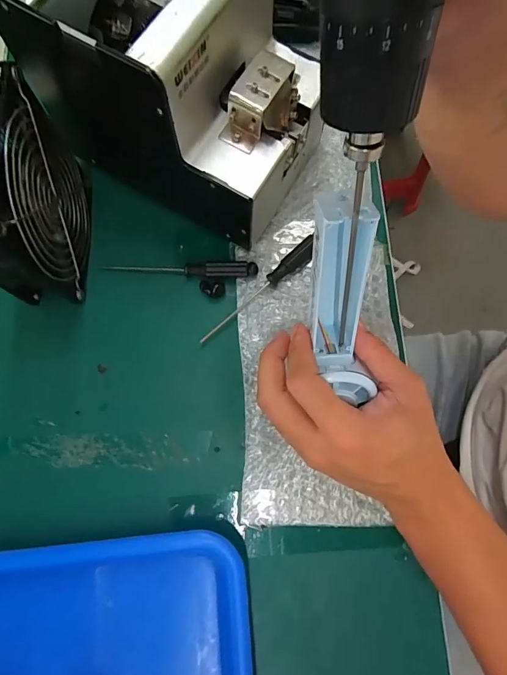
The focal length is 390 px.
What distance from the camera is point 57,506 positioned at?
0.932 feet

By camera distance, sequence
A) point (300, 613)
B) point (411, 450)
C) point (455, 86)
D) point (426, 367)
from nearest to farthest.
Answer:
point (455, 86) < point (411, 450) < point (300, 613) < point (426, 367)

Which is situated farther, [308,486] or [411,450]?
[308,486]

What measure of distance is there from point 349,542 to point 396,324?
0.168 metres

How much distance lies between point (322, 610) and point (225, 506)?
0.317 feet

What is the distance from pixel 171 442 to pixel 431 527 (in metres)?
0.184

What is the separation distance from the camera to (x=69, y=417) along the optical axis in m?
0.299

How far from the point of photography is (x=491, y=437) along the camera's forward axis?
0.357 m

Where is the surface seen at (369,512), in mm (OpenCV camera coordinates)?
(84, 127, 282)

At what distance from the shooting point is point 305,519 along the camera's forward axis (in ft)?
0.920

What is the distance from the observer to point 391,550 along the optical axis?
27.8 centimetres

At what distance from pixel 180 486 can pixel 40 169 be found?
0.791 ft

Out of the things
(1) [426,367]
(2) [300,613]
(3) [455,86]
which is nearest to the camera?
(3) [455,86]

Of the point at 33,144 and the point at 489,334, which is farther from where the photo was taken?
the point at 489,334

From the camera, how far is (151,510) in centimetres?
28.2

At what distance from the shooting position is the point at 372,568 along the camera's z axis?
0.910 ft

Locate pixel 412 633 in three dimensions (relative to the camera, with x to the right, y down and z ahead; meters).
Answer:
(0.108, 0.202, 0.267)

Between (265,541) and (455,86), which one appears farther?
(265,541)

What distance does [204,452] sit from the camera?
0.961ft

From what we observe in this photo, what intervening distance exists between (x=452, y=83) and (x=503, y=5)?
1.32 inches

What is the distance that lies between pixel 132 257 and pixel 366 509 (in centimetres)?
27.5

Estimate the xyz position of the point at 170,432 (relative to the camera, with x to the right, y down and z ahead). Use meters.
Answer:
(-0.063, 0.072, 0.297)

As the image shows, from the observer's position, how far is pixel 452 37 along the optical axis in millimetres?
131
